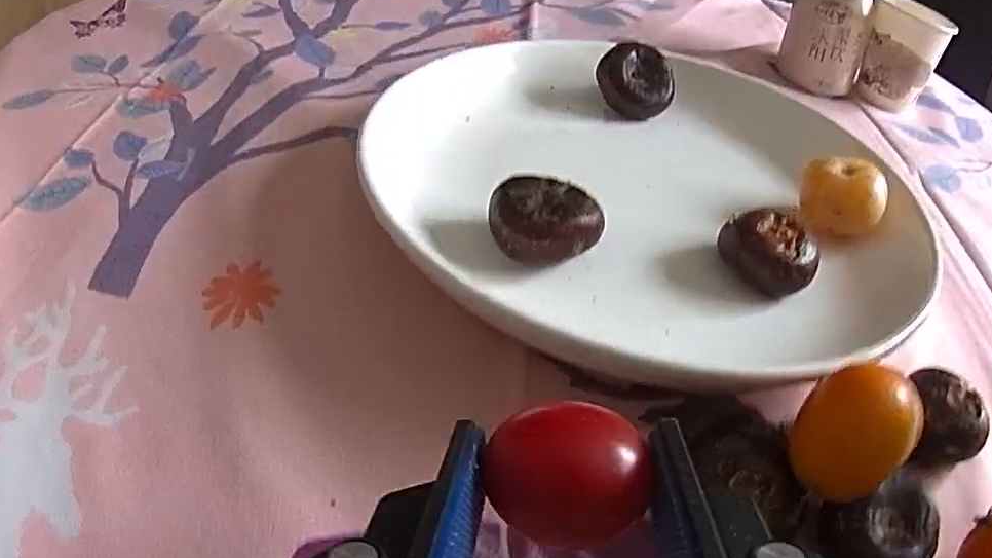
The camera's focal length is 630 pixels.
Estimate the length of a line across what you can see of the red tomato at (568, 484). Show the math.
True size ≈ 2.7 cm
Edges: (568, 401), (568, 547)
Size in the image = 547 - 401 = 146 px
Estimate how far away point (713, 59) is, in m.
0.453
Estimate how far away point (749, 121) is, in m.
0.349
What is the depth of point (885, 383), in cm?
15.5
